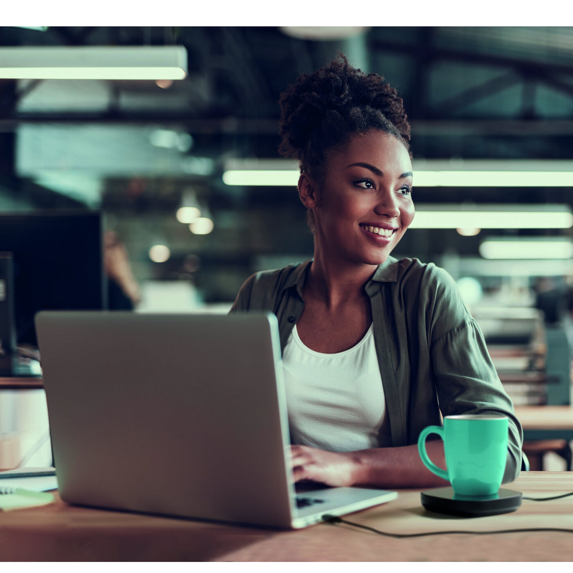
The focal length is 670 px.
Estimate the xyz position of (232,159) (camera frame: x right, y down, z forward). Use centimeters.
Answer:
(-39, -90, 477)

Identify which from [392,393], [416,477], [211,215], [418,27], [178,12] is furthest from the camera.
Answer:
[211,215]

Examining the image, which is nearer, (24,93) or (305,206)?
(305,206)

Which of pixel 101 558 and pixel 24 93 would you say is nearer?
pixel 101 558

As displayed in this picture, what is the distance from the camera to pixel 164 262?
824 cm

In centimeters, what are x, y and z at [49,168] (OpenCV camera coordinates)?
(-282, -141, 795)

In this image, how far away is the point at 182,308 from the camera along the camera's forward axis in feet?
25.9

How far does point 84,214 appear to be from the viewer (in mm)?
2191

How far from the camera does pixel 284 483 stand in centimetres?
76

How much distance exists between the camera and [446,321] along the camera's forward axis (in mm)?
1220

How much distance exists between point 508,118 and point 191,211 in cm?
385

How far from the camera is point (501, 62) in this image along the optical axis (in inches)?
267

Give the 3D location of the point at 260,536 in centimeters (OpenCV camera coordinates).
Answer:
(-3, 30, 79)

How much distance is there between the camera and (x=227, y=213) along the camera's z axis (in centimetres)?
840

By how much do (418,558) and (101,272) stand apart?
1.67 metres

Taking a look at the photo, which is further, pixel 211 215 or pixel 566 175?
pixel 211 215

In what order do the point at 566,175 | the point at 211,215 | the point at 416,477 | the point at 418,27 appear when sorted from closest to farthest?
the point at 416,477, the point at 566,175, the point at 418,27, the point at 211,215

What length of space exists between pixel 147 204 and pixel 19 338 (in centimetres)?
605

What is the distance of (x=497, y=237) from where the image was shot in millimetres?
8891

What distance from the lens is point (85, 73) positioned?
9.57ft

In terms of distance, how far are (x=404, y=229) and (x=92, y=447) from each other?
769 mm

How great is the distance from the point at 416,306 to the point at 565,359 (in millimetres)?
1537

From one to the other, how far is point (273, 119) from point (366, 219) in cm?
659
